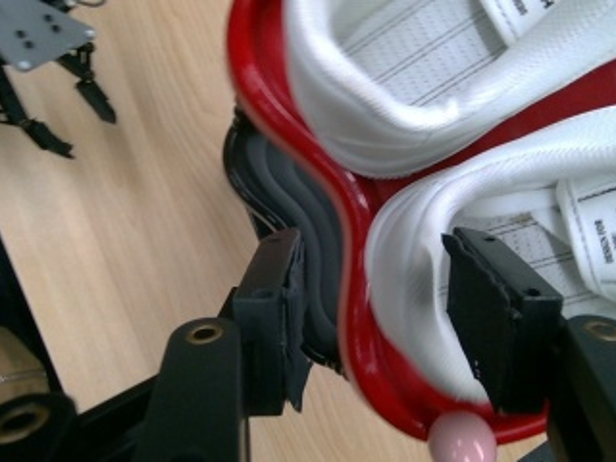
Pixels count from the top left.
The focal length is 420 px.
Q1. Guess how far the spot at pixel (335, 343) is from the lens. I need it in inches. Digits only.
A1. 16.6

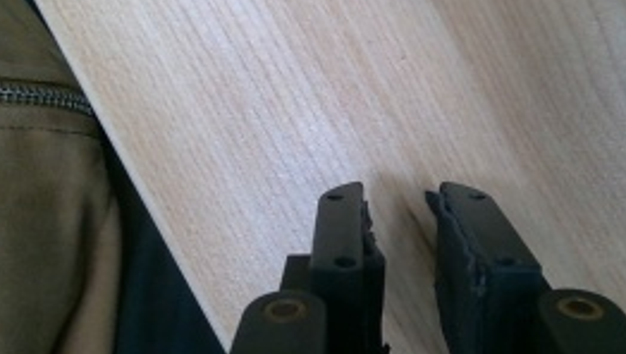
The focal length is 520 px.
Q2. Guess how far the spot at pixel (416, 235) is from the lens. I need it in inches. Digits only.
A2. 4.5

